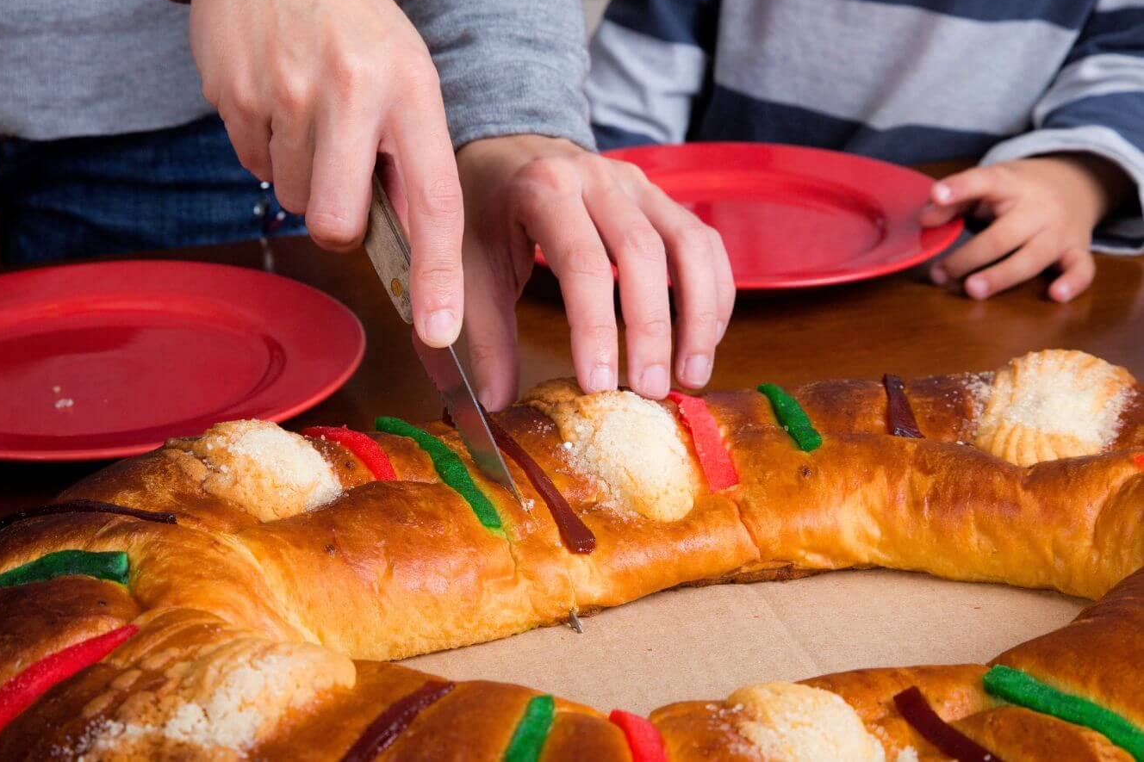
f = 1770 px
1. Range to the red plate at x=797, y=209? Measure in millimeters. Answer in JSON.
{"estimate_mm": 1060}
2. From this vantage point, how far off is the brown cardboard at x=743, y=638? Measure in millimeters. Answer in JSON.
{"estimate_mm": 696}
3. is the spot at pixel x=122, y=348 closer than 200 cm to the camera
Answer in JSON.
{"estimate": true}
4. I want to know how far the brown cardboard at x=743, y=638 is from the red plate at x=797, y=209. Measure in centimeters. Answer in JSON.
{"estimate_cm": 42.4}
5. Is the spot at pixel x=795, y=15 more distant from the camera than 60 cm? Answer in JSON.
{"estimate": true}
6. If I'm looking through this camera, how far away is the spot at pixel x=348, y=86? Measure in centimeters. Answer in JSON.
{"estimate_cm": 69.4}
